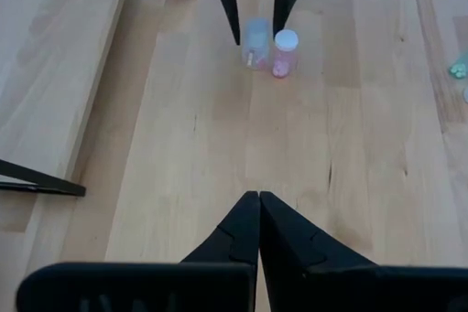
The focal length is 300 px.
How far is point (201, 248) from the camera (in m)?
0.065
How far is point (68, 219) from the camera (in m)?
0.329
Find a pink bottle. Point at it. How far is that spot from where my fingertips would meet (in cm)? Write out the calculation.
Where the fingertips would meet: at (259, 207), depth ≈ 11.0 cm
Pink bottle: at (287, 37), depth ≈ 34.1 cm
Ahead = object depth − fingertip depth = 34.1 − 11.0 = 23.1 cm
Right of the fingertips ≈ 5.4 cm
Down from the fingertips ≈ -15.5 cm
Straight-line distance = √(ahead² + right² + down²) = √(23.1² + 5.4² + (-15.5)²) = 28.3 cm
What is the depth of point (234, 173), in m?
0.347
